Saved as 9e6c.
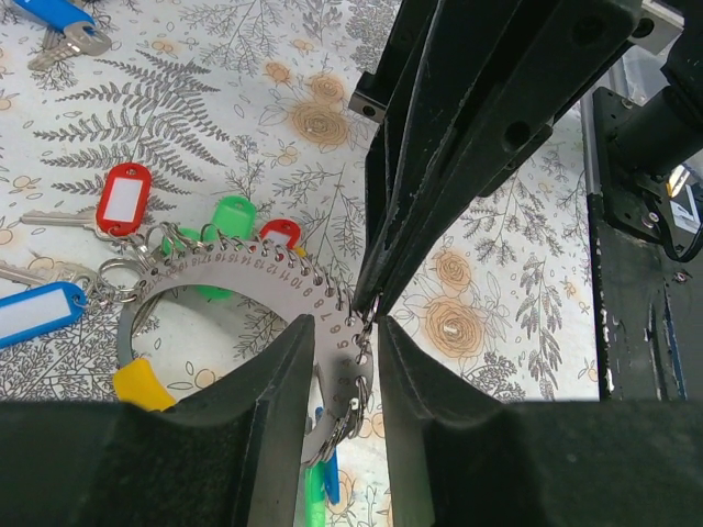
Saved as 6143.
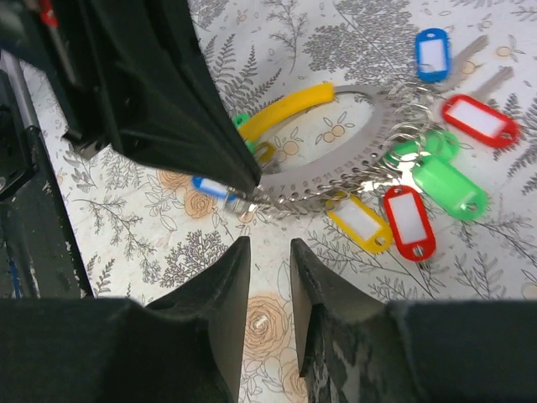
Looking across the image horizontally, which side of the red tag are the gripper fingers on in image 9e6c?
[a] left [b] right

b

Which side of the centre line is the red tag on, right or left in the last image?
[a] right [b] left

a

